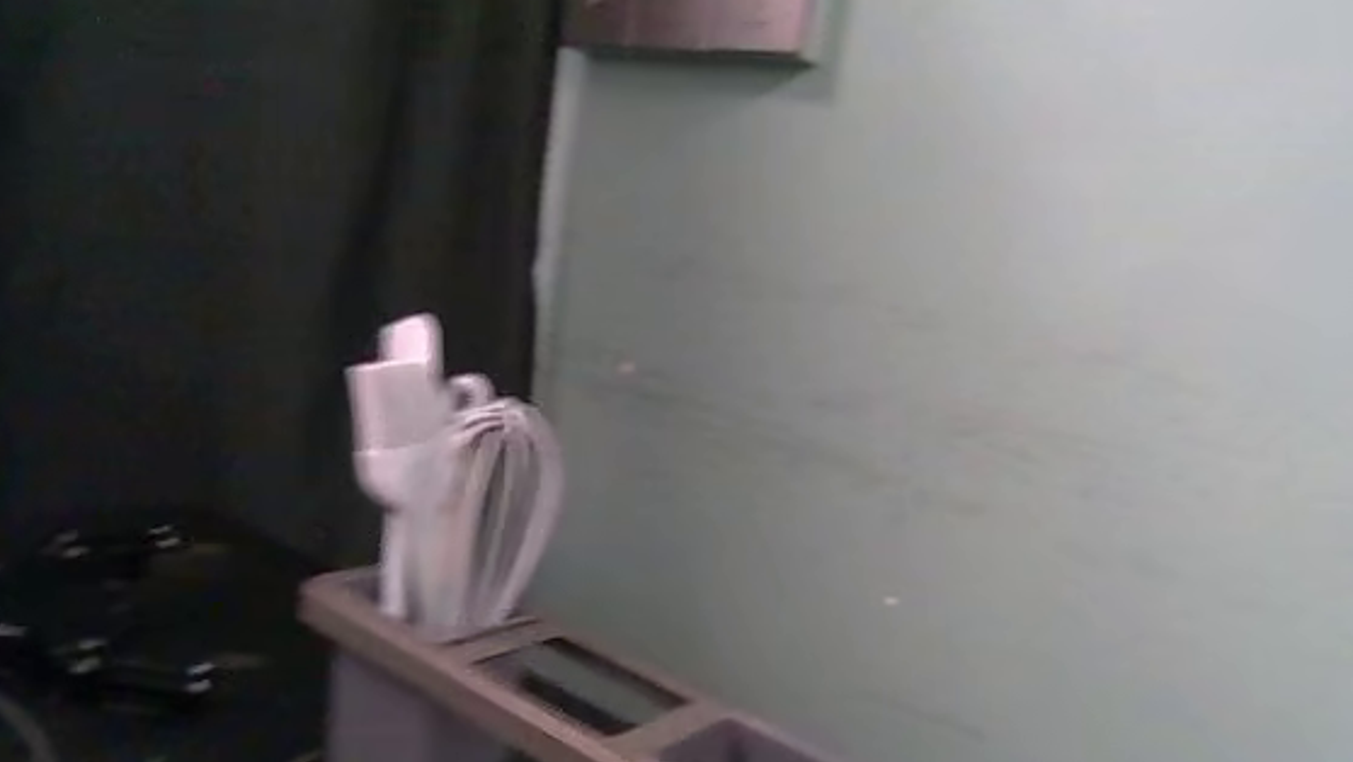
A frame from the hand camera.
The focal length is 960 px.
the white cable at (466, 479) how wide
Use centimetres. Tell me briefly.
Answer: Looks like 6.9 cm.
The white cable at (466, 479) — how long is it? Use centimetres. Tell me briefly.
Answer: Probably 12.4 cm.
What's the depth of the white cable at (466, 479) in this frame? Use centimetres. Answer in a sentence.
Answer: I'd estimate 34.9 cm.
